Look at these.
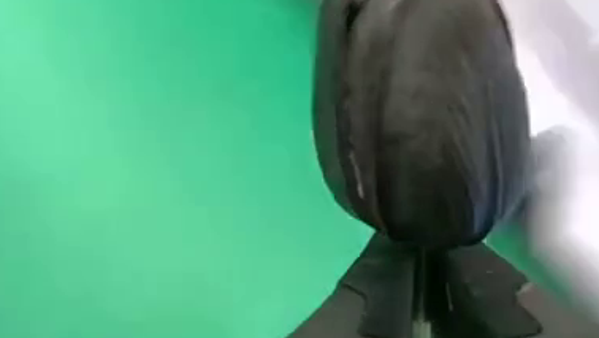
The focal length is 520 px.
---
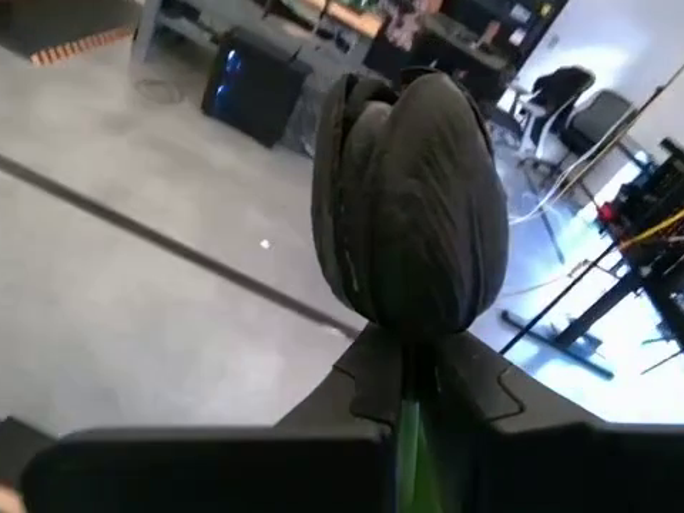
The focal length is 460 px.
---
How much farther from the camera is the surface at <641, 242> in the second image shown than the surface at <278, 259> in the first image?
1.516m
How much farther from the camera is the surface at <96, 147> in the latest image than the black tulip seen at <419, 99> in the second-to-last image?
1.885m
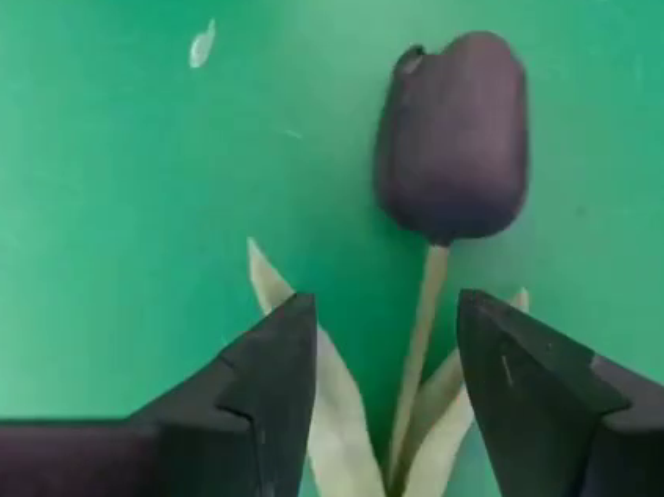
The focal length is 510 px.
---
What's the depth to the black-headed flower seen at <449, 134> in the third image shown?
0.106m
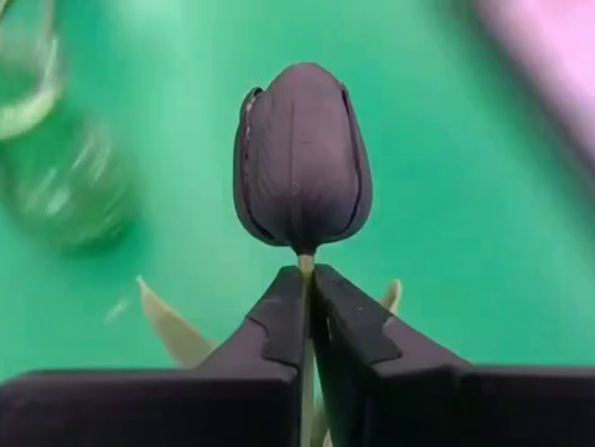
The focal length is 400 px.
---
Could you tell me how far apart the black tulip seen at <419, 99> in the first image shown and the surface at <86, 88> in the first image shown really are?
0.312m
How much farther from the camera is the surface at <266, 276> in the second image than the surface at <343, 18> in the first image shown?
1.823m
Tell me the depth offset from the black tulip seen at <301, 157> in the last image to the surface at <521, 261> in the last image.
0.235m
